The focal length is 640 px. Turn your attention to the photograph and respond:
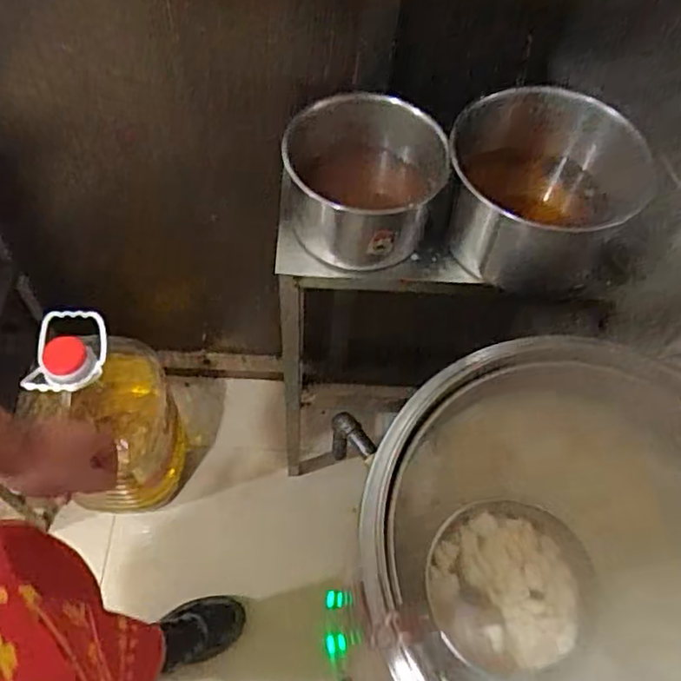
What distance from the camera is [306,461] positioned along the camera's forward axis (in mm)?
1551

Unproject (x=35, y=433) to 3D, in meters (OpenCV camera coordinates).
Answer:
(-0.281, 0.086, 0.590)

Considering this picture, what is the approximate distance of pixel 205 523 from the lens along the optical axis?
1478 mm

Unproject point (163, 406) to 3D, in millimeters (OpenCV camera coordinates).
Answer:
(-369, 137, 1341)

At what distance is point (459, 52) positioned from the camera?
97.7 cm

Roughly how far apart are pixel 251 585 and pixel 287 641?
13.8 cm

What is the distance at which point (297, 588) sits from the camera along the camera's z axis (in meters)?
1.380

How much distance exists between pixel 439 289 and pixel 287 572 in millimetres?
848

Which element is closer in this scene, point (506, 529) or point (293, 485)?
point (506, 529)

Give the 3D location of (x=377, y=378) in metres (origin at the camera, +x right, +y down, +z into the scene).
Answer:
(0.091, 0.093, 1.584)

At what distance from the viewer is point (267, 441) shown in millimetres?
1584

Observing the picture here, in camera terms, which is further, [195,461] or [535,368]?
[195,461]

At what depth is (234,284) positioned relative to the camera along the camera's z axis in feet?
4.713

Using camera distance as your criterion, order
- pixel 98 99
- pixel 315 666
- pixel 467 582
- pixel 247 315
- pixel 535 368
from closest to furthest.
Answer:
pixel 467 582, pixel 535 368, pixel 98 99, pixel 315 666, pixel 247 315

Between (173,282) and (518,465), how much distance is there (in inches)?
35.19

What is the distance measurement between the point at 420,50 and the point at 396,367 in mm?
768

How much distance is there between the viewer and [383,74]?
3.372 ft

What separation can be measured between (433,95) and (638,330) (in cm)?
52.3

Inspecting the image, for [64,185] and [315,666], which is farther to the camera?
[315,666]

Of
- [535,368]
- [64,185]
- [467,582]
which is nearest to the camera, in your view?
[467,582]

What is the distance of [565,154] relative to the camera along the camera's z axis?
2.742 feet

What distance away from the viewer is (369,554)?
0.689 meters

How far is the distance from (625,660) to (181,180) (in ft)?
3.312
